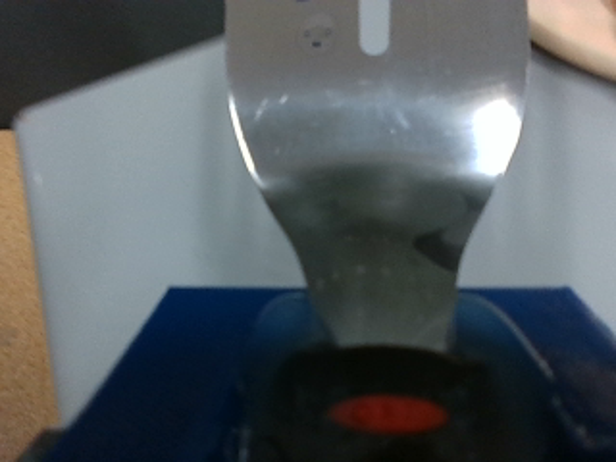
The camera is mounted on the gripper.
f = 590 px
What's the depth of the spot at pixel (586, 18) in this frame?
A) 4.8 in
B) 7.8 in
B) 7.8 in
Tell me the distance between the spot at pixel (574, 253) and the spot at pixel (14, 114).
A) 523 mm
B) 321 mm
A) 523 mm
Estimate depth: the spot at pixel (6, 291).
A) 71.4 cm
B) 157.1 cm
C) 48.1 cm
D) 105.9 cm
C) 48.1 cm
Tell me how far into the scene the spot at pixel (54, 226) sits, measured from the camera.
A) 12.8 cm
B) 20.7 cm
B) 20.7 cm
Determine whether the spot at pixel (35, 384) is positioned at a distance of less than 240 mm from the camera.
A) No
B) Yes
A) No
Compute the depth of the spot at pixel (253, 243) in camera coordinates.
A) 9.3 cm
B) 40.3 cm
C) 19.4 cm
C) 19.4 cm
